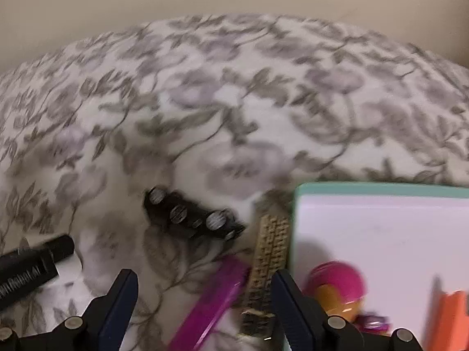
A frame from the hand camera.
**Question:** Sweeping across the image from its right edge, which of the black toy car or the gold patterned bar @ (265, 276) would the gripper draw level with first?
**Answer:** The gold patterned bar

**Question:** To put a marker next to the gold patterned bar @ (265, 276) on the side nearest the black toy car, should it go on the left or right of the gold patterned bar @ (265, 276) in the photo?
**Answer:** Left

**Question:** Measuring distance in pixels from the image's bottom edge, which of the gold patterned bar @ (265, 276) or the black toy car is closer?
**Answer:** The gold patterned bar

**Question:** Trimming the image upward from its lower edge, which of the gold patterned bar @ (265, 276) or the black toy car is the last to be trimmed off?
**Answer:** The black toy car

